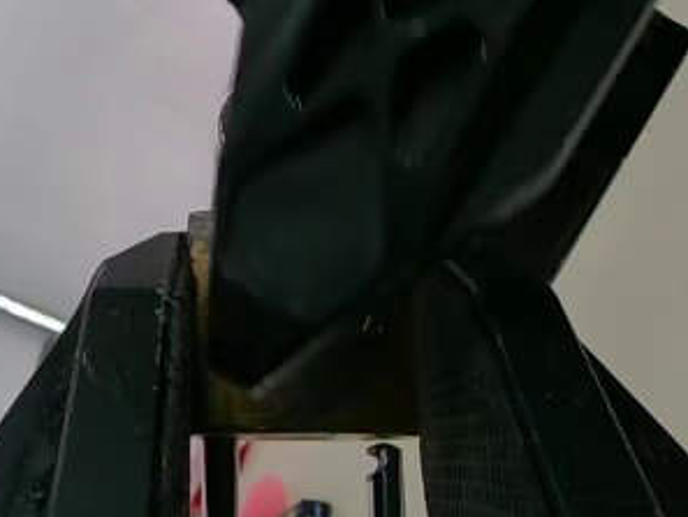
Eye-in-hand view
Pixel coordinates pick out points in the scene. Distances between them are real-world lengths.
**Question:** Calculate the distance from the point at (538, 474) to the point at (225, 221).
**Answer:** ~3.3cm

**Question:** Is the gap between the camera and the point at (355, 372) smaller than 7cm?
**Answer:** no

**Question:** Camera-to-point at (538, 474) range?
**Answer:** ~6.7cm

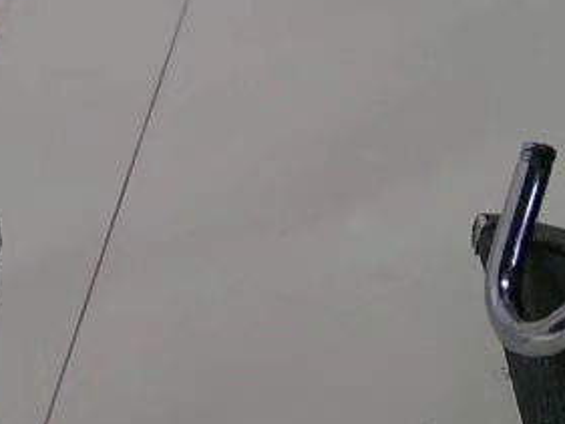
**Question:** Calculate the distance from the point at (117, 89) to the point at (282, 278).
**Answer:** ~14.9cm

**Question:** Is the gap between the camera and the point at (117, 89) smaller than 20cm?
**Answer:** no

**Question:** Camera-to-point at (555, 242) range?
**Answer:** ~8.7cm

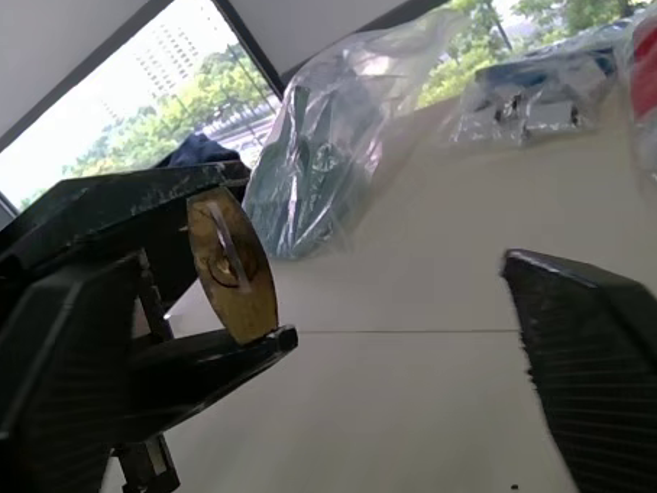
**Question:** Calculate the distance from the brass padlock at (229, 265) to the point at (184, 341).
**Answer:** ~3.5cm

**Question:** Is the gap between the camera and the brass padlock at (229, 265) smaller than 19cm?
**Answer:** yes

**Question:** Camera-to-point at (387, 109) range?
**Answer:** ~59.4cm

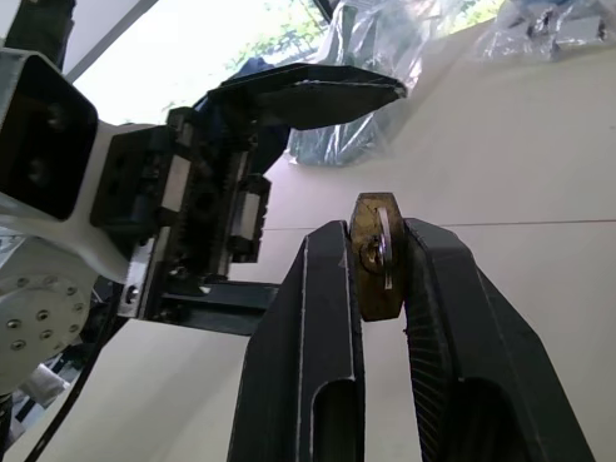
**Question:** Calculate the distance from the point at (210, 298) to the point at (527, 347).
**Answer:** ~11.1cm

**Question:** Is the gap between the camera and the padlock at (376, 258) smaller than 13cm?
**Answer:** yes

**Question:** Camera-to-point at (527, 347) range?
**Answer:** ~6.4cm

